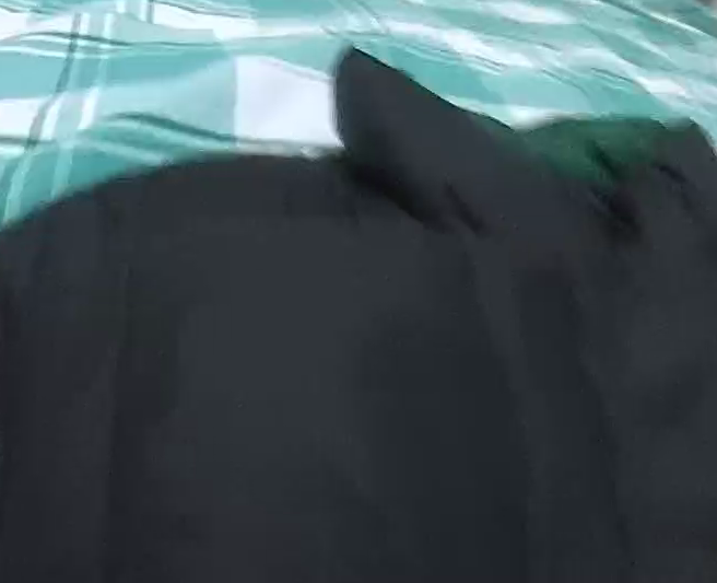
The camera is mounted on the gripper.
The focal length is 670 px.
Operator: Along the viewing direction, how far away is the point at <324, 82>? Reply in plain English.
Robot: Relative to the camera, the point at <324, 82> sits at a depth of 0.389 metres.
Operator: Is the point at <545, 380> nearer the camera than the point at <473, 189>, or is it the reverse? Reply in plain English.
Robot: In the comparison between the point at <545, 380> and the point at <473, 189>, the closer to the camera is the point at <545, 380>.
Operator: Is the point at <297, 226> further away from the camera than the point at <582, 147>? Return a boolean.
Robot: false
